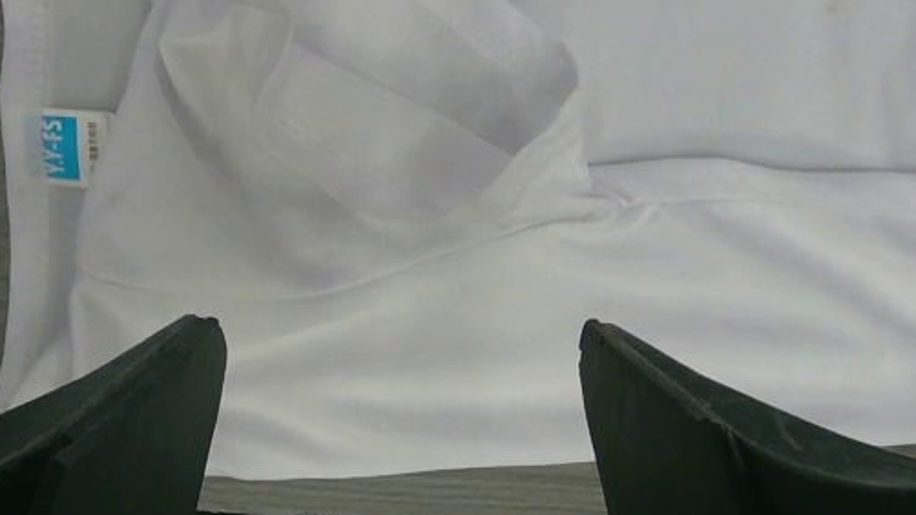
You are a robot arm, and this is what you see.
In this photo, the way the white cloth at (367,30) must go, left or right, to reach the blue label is left.
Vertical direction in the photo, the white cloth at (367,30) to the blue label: down.
